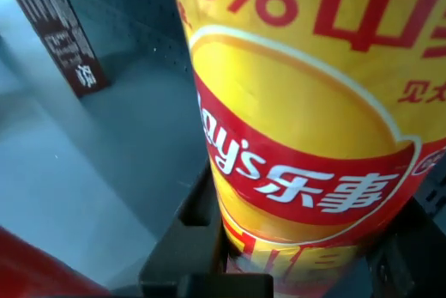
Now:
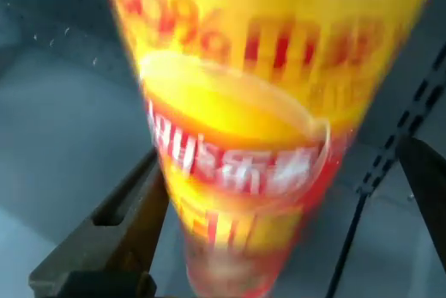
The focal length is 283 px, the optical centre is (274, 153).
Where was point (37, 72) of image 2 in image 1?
[140, 73]
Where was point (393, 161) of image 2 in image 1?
out of view
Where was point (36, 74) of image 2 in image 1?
[139, 74]
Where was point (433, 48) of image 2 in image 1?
out of view
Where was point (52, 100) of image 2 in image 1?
[148, 97]
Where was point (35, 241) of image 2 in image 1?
[122, 213]
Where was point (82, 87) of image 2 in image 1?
[172, 89]
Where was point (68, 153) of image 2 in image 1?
[154, 144]
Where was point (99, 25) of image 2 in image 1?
hidden
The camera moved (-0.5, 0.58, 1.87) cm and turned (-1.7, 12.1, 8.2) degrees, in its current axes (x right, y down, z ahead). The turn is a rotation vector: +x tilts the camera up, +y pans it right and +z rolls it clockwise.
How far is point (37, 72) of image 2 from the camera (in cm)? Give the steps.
Match in image 1: (140, 73)
Lens distortion: small
Corrected for the turn = (140, 73) rotated by (1.7, -12.1, -8.2) degrees = (43, 79)
Parallax in y = 79 - 72 = 7 px, too small to triangulate
Estimated depth ≈ 36.0 cm
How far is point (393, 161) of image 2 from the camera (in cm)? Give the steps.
Match in image 1: out of view, so can't triangulate
Estimated depth ≈ 21.4 cm
